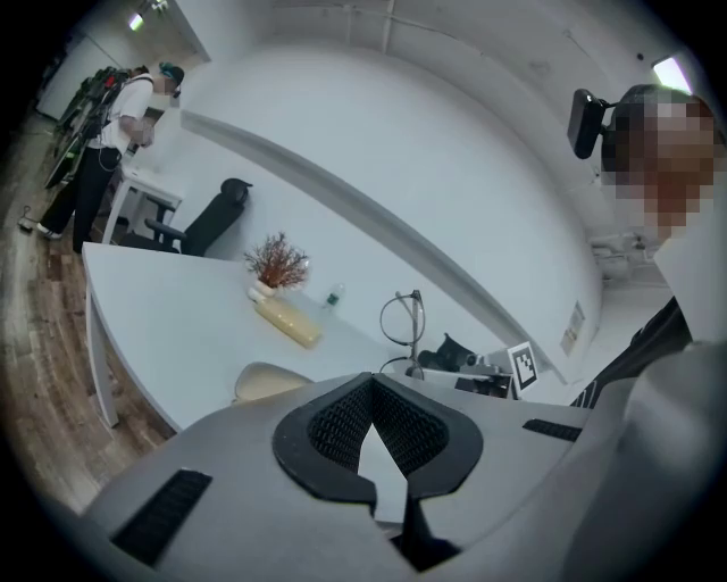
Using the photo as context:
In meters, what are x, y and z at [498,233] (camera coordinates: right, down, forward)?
(0.915, -0.394, 1.002)

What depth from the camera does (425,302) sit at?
1144 millimetres

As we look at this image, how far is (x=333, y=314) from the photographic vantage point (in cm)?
108.7

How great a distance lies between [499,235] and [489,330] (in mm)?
731

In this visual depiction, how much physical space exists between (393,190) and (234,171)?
1.226 m

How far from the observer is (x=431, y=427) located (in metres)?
0.058

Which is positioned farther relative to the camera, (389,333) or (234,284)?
(389,333)

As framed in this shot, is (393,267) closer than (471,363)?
No

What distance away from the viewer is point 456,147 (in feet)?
3.109

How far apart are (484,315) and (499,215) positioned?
75.8cm

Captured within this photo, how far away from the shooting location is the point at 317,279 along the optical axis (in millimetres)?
1078

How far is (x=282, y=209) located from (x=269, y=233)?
18.2 centimetres

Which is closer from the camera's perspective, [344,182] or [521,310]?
[344,182]

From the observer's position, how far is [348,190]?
99.4 centimetres

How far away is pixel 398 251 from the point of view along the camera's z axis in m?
1.111

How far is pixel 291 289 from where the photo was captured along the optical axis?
0.997 m

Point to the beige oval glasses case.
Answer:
[267, 381]

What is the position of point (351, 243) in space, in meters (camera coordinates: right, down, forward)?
(-0.100, -0.297, 1.084)
